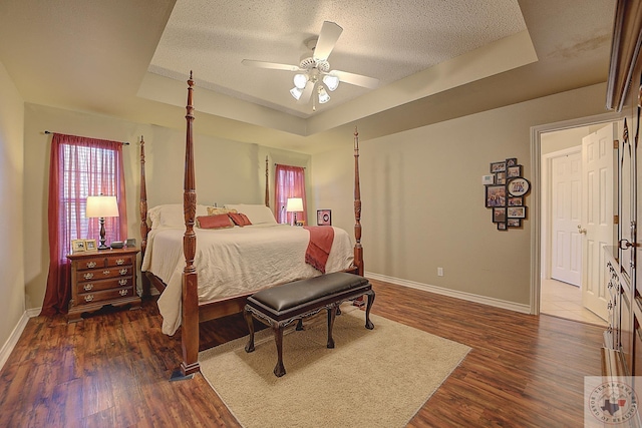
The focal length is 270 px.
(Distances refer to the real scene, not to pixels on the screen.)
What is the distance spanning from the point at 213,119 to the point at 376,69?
2234 mm

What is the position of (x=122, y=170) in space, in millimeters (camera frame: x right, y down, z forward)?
(-2676, -583, 3615)

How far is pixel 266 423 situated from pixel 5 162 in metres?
3.08

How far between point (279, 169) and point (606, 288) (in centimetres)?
486

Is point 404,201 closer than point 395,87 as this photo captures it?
No

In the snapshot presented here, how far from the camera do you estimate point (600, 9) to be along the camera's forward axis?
5.53 feet

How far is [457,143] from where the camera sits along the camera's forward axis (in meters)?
3.68

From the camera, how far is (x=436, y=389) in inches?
70.2

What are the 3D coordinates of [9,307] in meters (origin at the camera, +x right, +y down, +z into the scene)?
(-2.77, 0.83, 2.38)

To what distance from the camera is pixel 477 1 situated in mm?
1996

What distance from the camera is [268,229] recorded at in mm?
3436

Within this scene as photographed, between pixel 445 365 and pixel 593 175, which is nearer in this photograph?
pixel 445 365

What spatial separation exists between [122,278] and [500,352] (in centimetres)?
402

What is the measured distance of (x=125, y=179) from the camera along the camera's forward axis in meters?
3.69

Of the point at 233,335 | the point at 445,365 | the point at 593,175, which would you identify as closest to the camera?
the point at 445,365

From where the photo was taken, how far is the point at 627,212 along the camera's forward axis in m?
1.51

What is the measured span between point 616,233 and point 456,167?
170 centimetres

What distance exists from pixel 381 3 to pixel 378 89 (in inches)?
57.7

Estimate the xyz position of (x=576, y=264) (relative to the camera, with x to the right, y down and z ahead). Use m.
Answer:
(4.05, 0.80, 4.25)

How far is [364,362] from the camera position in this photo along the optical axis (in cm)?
211

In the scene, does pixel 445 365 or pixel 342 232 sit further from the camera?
pixel 342 232

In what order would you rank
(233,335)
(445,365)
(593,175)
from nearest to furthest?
(445,365) < (233,335) < (593,175)

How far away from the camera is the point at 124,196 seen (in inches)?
143
